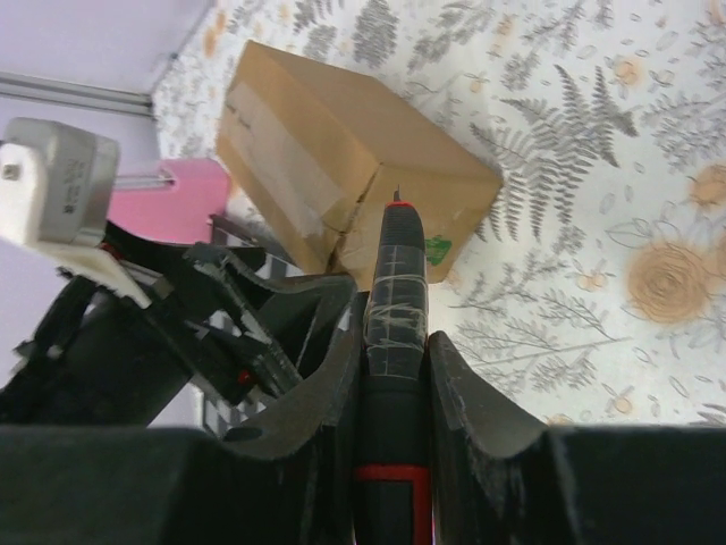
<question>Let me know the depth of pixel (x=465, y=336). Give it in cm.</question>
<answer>Roughly 37.1 cm</answer>
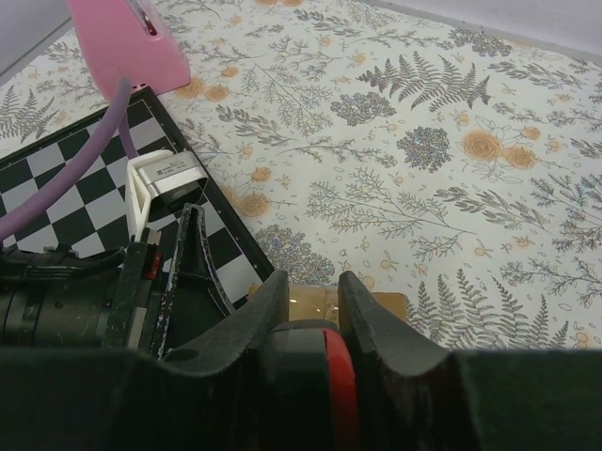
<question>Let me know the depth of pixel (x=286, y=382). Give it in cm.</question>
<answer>Roughly 8.2 cm</answer>
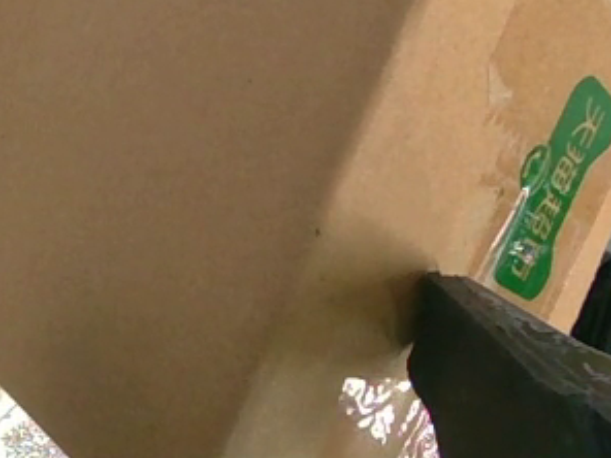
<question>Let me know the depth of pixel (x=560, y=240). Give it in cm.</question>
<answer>Roughly 17.9 cm</answer>
